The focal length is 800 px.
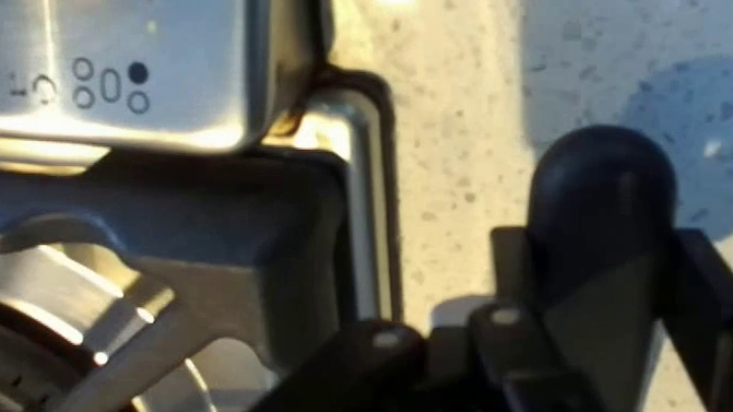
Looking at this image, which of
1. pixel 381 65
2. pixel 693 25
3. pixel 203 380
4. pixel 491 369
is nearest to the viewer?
pixel 491 369

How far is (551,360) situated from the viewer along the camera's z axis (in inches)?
4.41

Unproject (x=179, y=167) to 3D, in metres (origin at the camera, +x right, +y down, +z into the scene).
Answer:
(-0.039, -0.008, 0.172)

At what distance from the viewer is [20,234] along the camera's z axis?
0.567 ft

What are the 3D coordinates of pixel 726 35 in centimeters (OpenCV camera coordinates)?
(7.1, -3.4, 15.1)

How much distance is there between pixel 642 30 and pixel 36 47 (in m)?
0.12

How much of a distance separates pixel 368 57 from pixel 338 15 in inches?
0.42

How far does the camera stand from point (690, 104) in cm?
16.0

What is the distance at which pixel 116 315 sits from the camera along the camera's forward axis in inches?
10.65

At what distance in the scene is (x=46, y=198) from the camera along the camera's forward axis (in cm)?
17.4

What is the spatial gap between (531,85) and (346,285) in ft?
0.20

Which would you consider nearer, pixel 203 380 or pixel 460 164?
pixel 460 164

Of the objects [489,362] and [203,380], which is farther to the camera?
[203,380]

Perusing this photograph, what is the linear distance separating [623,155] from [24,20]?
117 millimetres

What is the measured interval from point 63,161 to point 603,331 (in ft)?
0.39

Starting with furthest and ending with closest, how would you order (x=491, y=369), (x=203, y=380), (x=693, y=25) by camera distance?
(x=203, y=380) > (x=693, y=25) > (x=491, y=369)

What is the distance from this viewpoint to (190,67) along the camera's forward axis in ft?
0.50

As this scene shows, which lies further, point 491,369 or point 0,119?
point 0,119

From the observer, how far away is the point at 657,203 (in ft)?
0.48

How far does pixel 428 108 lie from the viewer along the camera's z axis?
17.5 centimetres

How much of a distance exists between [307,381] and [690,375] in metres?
0.08

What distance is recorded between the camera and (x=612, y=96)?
16.3cm

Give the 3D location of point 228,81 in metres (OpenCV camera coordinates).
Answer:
(-0.025, -0.023, 0.152)
